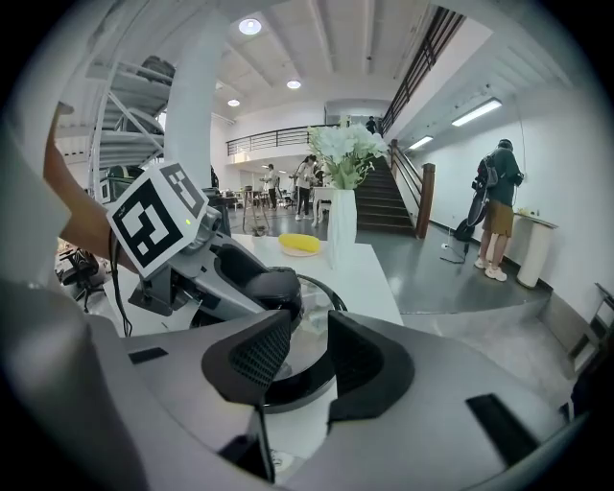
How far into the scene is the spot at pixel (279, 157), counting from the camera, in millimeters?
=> 6013 mm
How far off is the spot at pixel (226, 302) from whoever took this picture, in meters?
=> 0.117 m
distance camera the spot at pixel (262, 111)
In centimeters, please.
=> 542.4 cm
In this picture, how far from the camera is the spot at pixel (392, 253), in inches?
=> 67.0 in
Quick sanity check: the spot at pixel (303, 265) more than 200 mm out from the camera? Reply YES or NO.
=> YES
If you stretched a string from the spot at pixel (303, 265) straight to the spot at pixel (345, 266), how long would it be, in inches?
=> 4.8 in
